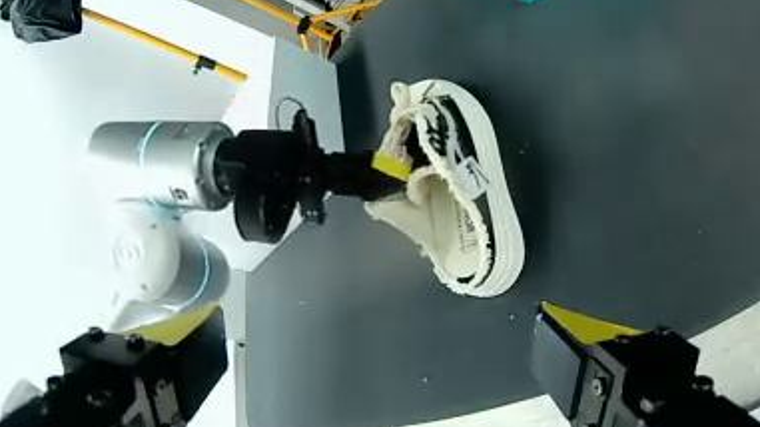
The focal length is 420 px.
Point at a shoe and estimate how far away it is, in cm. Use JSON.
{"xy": [443, 164], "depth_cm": 34.6}
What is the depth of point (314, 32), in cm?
240.6
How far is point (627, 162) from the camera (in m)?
0.302
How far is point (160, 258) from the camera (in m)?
0.390
